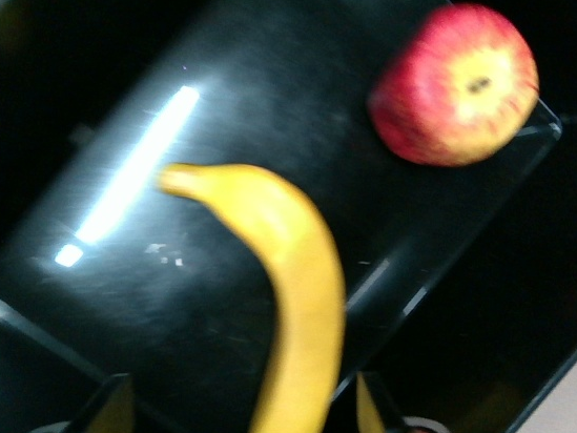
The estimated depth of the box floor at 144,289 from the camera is twenty-three centimetres.
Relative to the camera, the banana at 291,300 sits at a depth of eighteen centimetres.
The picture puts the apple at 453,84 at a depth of seventeen centimetres.
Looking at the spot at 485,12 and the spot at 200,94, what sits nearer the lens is the spot at 485,12.
